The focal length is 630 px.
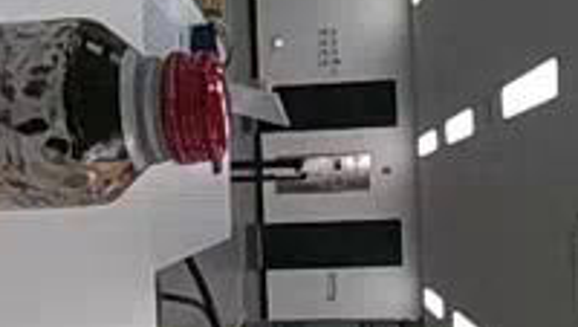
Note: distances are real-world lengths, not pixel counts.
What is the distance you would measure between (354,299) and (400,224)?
46.22 inches

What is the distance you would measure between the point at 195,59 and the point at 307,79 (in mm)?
8138

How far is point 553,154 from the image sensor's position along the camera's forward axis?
453.6cm

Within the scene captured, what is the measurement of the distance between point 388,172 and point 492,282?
2.743 meters

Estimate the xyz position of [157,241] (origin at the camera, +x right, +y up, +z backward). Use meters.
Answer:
(-0.227, -0.135, -1.062)

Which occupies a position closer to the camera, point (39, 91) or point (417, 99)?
point (39, 91)

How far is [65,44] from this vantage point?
0.648 ft

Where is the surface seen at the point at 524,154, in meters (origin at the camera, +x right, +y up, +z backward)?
(1.837, 0.059, -5.073)

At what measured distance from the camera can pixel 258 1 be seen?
8.242 m

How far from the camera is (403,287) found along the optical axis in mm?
8354

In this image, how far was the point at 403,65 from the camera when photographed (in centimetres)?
824.0

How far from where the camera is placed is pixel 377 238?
27.571 ft

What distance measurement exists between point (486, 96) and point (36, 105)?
6083mm

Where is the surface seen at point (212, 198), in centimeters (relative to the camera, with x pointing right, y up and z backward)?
(-20.4, -9.3, -164.1)

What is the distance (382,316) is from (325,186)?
1.901 meters

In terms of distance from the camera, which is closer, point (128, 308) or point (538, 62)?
point (128, 308)

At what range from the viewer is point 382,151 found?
8327 mm

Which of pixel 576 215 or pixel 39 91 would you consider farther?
pixel 576 215

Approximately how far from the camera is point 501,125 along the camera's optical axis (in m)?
5.579

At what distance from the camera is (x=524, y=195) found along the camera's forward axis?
5074 millimetres

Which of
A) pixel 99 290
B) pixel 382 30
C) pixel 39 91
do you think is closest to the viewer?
pixel 39 91

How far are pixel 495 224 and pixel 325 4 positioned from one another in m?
3.829

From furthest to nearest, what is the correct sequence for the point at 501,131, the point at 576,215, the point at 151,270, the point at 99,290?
the point at 501,131, the point at 576,215, the point at 151,270, the point at 99,290
